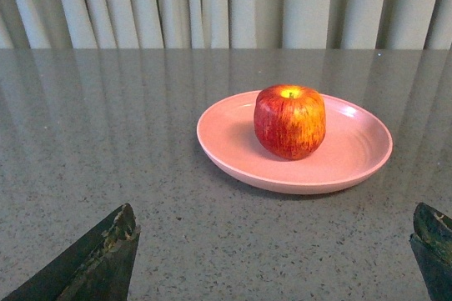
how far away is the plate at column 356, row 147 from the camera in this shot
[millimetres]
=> About 349 mm.
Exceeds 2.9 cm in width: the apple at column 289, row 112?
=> Yes.
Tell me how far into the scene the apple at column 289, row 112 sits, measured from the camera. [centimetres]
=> About 29.8 cm.
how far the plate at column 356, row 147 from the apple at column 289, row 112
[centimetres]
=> About 9.9 cm.
